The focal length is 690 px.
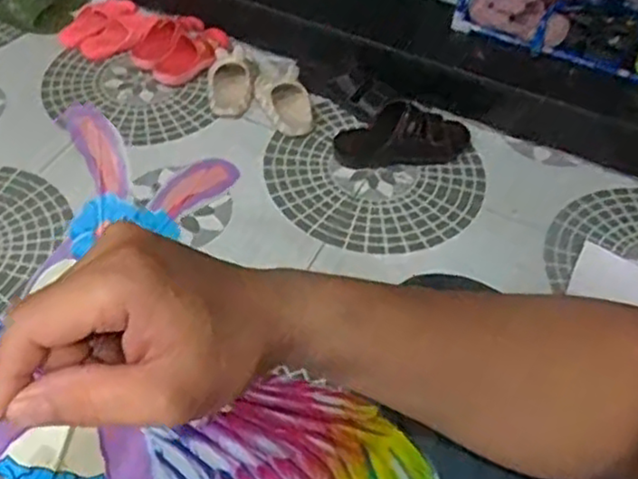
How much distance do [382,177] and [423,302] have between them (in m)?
0.828

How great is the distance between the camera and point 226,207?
111.8 cm

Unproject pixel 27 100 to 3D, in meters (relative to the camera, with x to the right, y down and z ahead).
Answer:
(-0.542, -0.259, 1.244)

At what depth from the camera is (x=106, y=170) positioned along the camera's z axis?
1.237 feet

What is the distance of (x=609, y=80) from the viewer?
4.003 ft

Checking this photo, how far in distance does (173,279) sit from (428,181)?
95.2 centimetres

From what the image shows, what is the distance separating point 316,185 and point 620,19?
638 mm

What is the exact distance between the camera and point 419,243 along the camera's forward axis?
1.098 meters

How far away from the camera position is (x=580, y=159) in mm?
1203

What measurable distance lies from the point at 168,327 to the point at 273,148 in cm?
96.3

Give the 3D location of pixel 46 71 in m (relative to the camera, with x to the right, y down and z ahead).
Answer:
(-0.523, -0.323, 1.286)

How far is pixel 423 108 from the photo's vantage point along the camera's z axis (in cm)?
122.5

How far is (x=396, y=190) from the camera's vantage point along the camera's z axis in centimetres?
116.7

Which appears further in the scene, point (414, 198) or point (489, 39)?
point (489, 39)

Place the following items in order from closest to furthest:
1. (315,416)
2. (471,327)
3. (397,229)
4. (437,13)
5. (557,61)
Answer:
(471,327) < (315,416) < (397,229) < (557,61) < (437,13)

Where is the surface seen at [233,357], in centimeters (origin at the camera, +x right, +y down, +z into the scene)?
(-3.6, 4.9, 28.9)

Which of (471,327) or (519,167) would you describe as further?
(519,167)

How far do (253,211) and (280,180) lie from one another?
0.256 feet

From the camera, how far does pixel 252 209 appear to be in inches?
44.07

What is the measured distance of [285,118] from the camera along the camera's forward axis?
4.072ft

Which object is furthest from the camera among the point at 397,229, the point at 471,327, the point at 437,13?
the point at 437,13

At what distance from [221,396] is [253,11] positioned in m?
1.166

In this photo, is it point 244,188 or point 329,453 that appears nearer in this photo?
point 329,453
